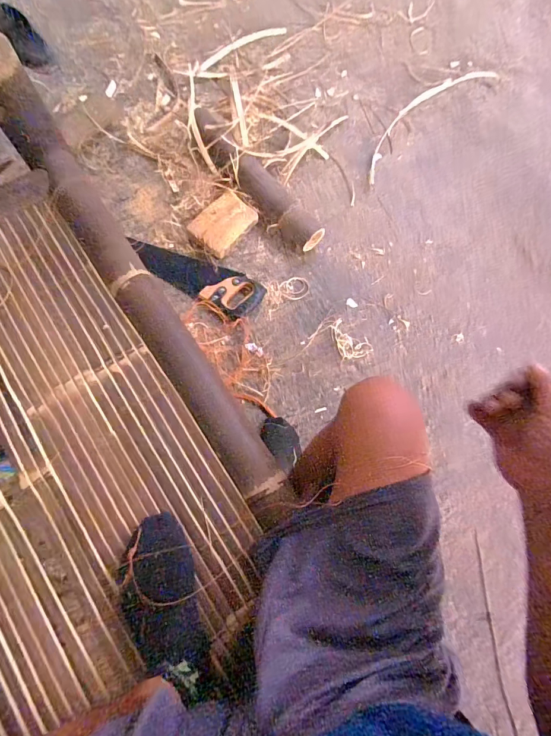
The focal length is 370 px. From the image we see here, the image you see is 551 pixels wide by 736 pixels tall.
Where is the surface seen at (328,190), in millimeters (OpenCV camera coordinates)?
(154, -515, 1072)

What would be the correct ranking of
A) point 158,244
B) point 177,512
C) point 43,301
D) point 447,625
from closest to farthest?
point 177,512 → point 43,301 → point 447,625 → point 158,244

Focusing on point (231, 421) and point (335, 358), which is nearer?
point (231, 421)

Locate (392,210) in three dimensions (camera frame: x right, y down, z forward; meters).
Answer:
(0.335, -0.452, 1.059)

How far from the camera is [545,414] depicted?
36.8 centimetres

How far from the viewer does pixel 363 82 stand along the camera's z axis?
1.141 meters

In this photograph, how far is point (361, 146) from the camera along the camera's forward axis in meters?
1.093

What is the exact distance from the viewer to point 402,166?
1097mm

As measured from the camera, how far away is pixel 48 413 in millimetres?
541

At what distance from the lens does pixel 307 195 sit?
1.067 m

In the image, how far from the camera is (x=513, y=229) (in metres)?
1.075

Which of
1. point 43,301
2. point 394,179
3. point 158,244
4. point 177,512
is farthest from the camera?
point 394,179

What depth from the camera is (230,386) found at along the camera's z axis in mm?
920

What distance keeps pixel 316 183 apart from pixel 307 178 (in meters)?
0.029

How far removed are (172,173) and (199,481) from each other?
0.867 metres

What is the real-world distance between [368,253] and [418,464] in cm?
73.5

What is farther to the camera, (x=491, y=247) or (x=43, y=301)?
(x=491, y=247)

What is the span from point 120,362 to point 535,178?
131.9 centimetres

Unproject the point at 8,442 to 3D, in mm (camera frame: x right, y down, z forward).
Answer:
(-380, 106, 526)

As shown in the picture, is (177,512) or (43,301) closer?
(177,512)

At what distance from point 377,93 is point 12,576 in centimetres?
145.0

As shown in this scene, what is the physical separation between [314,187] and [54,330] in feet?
2.693

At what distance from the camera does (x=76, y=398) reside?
549mm
